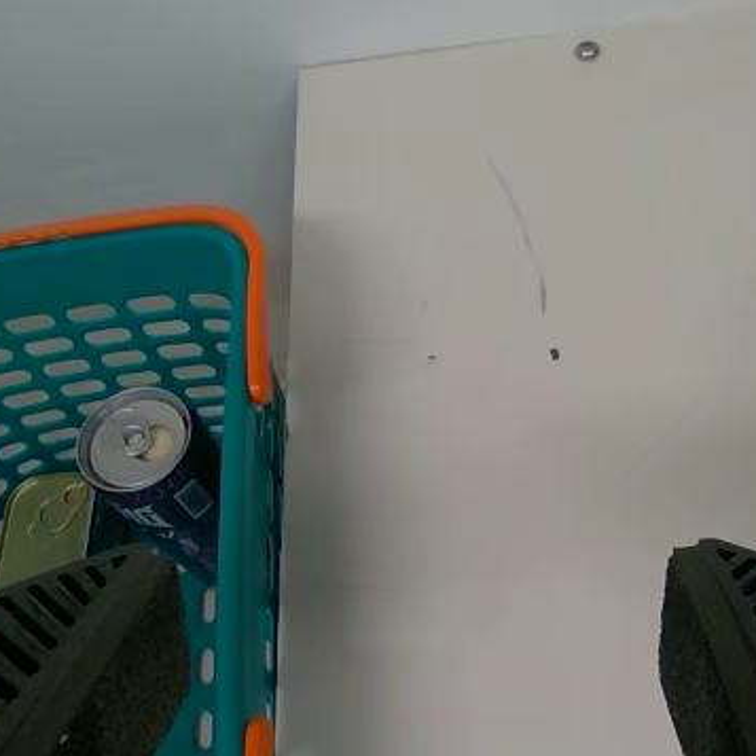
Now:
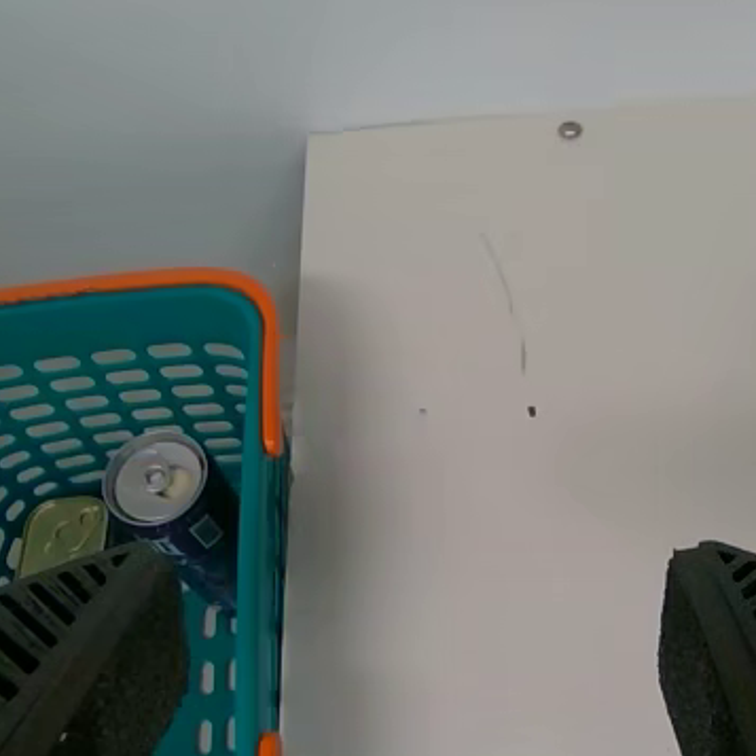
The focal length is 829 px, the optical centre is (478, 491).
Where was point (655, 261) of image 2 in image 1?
[687, 187]
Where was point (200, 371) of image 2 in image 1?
[186, 327]
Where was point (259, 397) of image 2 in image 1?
[243, 339]
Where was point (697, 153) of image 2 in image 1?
[730, 69]
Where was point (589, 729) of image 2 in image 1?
[631, 709]
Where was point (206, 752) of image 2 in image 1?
[206, 747]
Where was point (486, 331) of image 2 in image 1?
[500, 269]
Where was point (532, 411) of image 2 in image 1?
[554, 353]
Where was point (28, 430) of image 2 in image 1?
[5, 401]
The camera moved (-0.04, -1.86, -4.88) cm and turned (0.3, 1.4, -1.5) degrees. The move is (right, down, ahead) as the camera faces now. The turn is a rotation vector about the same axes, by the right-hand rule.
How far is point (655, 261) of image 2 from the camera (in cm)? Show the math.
Same point in image 1: (687, 187)
Lens distortion: small
With the camera's turn undone = (687, 187) rotated by (-0.3, -1.4, 1.5) degrees = (673, 199)
Disparity in y = 199 - 261 = -62 px
Pixels from centre = 199 - 491 = -292 px
Depth = (focal length * move down - pixels from centre * move ahead) / disparity = (829 * (-1.86) - (-292) * (-4.88)) / (-62) = (-1541.94 - 1424.96) / (-62) = -2966.9 / (-62) = 47.9 cm
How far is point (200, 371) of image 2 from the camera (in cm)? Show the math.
Same point in image 1: (186, 327)
Lens distortion: small
With the camera's turn undone = (186, 327) rotated by (-0.3, -1.4, 1.5) degrees = (168, 322)
Disparity in y = 322 - 371 = -49 px
Pixels from centre = 322 - 491 = -169 px
Depth = (focal length * move down - pixels from centre * move ahead) / disparity = (829 * (-1.86) - (-169) * (-4.88)) / (-49) = (-1541.94 - 824.72) / (-49) = -2366.66 / (-49) = 48.3 cm
